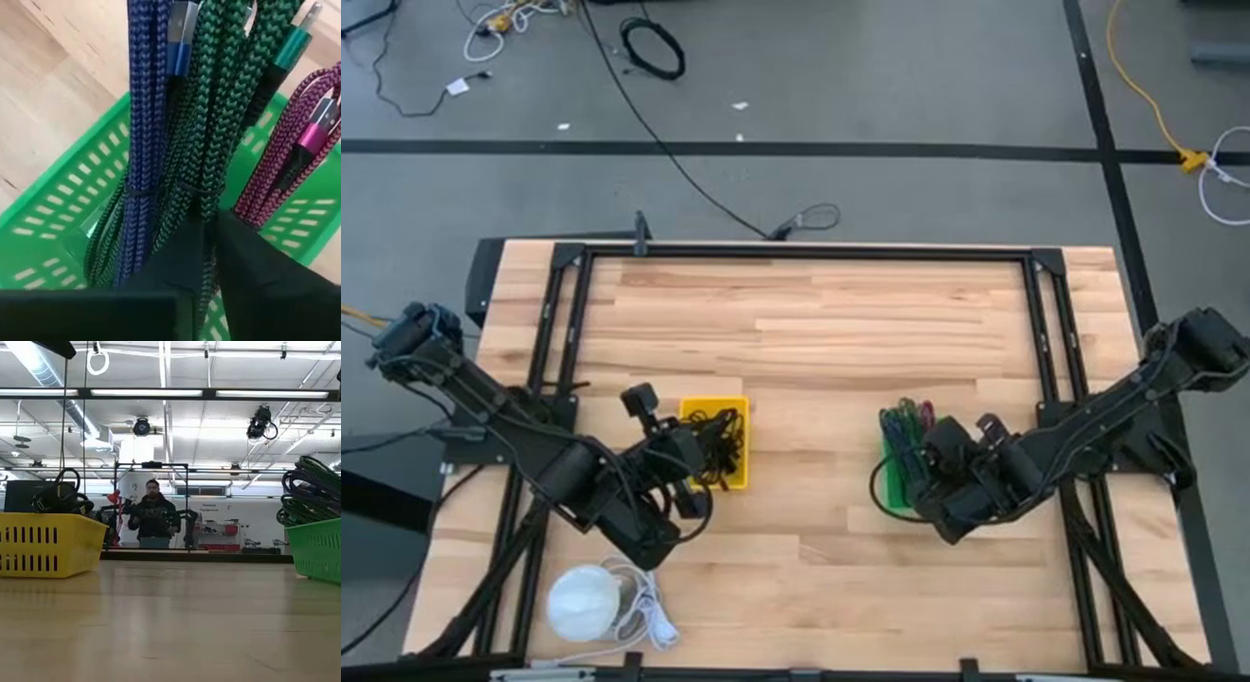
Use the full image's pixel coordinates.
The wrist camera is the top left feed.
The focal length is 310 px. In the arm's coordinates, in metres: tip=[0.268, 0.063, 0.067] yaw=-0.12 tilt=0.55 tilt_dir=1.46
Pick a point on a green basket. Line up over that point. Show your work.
Green basket: at (22, 236)
Where the gripper would land: (198, 227)
Gap right in the picture ~ -0.086 m
Gap up in the picture ~ -0.004 m
Picture right, in the arm's axes = (cos(yaw), sin(yaw)) = (cos(-0.12), sin(-0.12)) = (0.993, -0.120)
Picture up, in the arm's axes = (-sin(yaw), cos(yaw)) = (0.120, 0.993)
Move = gap right * picture right + gap up * picture up = -0.086 * (0.993, -0.120) + (-0.004) * (0.120, 0.993) = (-0.086, 0.006) m
Target = tip + move = (0.268, 0.063) + (-0.086, 0.006) = (0.182, 0.069) m
Length of the move = sqrt((-0.086)**2 + 0.006**2) = 0.086 m
Lined up before moving (within 0.02 m)? 0.086 >= 0.02, so no
